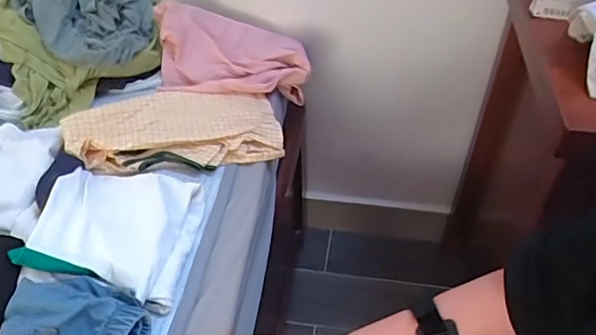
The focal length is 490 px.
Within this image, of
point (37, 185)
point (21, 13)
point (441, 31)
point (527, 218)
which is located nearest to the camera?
point (37, 185)

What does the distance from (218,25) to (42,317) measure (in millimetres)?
571

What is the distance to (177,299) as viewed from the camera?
55.9 centimetres

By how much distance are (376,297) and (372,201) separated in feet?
0.77

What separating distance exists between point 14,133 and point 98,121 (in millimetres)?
120

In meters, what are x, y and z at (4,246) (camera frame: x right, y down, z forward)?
(-0.339, 0.092, 0.570)

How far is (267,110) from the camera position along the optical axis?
804 mm

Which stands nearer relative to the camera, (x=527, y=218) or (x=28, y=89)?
(x=28, y=89)

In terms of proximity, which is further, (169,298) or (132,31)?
(132,31)

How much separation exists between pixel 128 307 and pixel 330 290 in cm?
72.1

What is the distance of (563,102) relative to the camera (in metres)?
0.59

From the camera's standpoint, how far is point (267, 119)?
2.583ft

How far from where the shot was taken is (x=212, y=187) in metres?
0.70

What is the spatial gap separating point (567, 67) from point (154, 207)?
519mm

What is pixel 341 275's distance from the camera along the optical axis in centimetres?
122.9

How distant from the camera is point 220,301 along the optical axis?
1.963 feet

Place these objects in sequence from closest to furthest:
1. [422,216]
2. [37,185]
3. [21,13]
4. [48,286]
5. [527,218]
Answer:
1. [48,286]
2. [37,185]
3. [21,13]
4. [527,218]
5. [422,216]

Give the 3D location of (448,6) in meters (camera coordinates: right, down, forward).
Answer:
(0.269, -0.288, 0.882)

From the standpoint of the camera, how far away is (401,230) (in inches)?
51.35

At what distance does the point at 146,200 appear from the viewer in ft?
2.08

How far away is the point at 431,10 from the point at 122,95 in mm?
560

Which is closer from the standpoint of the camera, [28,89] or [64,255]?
[64,255]

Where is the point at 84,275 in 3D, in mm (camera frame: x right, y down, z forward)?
(-241, 121, 557)
